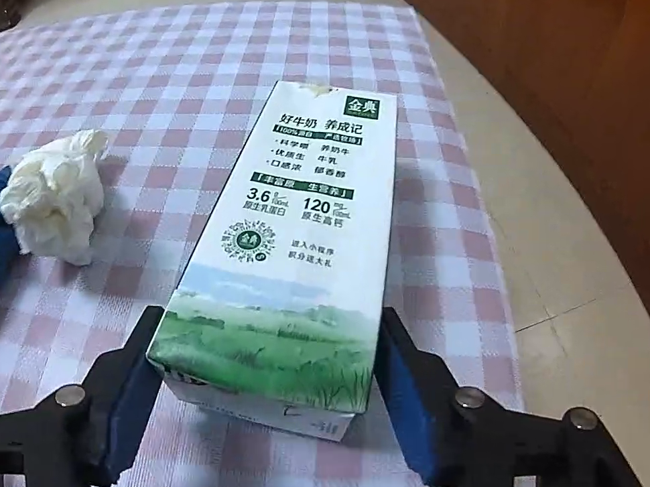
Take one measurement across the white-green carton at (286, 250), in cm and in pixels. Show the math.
Real span ≈ 5.2 cm
Opposite edges: (202, 233), (385, 272)
Apparent span = √((385 − 202)² + (272 − 233)²) = 187 px
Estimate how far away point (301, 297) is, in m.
0.102
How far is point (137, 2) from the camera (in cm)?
153.7
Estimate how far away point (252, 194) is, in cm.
12.6
